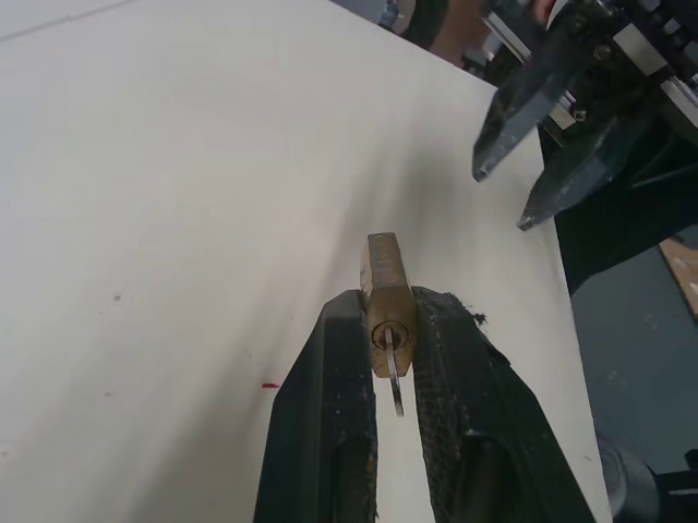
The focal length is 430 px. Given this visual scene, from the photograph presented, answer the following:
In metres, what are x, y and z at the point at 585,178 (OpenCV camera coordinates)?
(0.085, -0.031, 0.157)

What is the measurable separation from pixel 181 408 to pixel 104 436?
0.083ft

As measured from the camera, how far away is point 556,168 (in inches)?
6.37

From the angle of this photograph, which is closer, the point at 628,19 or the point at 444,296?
the point at 444,296

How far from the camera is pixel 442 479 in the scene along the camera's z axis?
6.8 centimetres

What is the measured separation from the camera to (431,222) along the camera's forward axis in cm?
29.6

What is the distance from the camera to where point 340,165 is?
30.2 cm

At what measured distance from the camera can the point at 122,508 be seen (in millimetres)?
129

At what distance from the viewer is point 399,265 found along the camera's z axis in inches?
4.03

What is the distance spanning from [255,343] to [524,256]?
0.704 ft

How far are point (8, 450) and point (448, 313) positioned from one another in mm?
138

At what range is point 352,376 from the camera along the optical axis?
67 millimetres

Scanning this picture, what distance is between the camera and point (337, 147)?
0.316m

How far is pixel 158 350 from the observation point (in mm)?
165

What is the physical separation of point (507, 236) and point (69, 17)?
35.4 centimetres

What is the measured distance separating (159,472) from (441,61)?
59.8 centimetres

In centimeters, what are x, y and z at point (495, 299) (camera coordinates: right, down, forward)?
(8.9, 2.2, 26.8)

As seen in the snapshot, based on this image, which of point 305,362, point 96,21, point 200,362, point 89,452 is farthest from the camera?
point 96,21

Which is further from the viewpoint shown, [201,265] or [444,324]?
[201,265]

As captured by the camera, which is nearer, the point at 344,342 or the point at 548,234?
the point at 344,342

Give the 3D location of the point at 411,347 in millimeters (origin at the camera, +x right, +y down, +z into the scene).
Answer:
(13, 18, 92)

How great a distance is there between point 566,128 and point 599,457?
16.4 centimetres

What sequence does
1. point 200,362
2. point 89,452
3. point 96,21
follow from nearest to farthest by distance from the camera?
point 89,452 < point 200,362 < point 96,21
